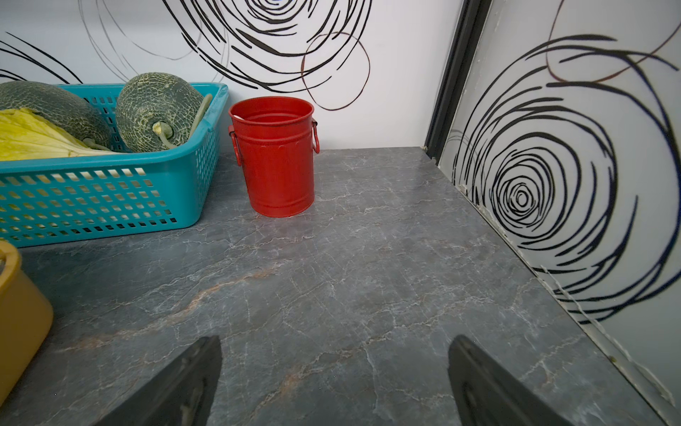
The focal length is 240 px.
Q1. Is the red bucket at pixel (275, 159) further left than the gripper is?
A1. yep

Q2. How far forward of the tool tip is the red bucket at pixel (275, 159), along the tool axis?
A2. 0.199 m

